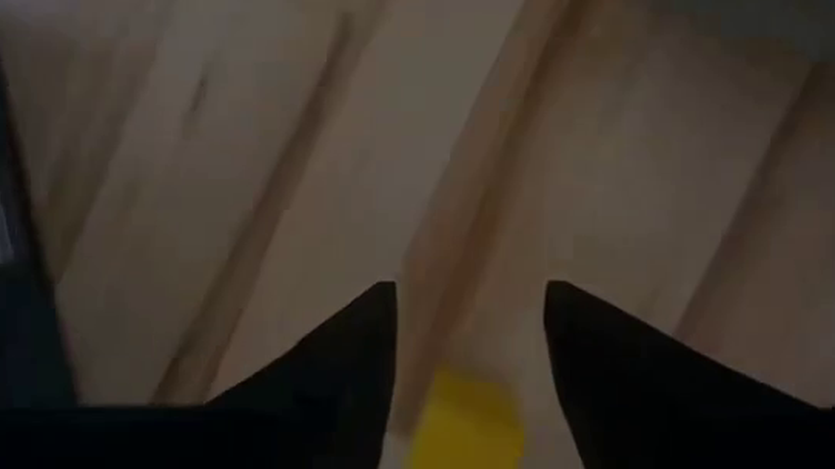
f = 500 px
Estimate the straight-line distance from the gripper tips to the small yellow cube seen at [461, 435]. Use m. 0.076 m
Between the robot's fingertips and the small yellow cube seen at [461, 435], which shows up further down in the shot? the small yellow cube seen at [461, 435]
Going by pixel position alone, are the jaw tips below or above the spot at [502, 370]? above
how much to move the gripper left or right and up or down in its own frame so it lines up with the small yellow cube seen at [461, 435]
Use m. 0.001 m right, 0.068 m down
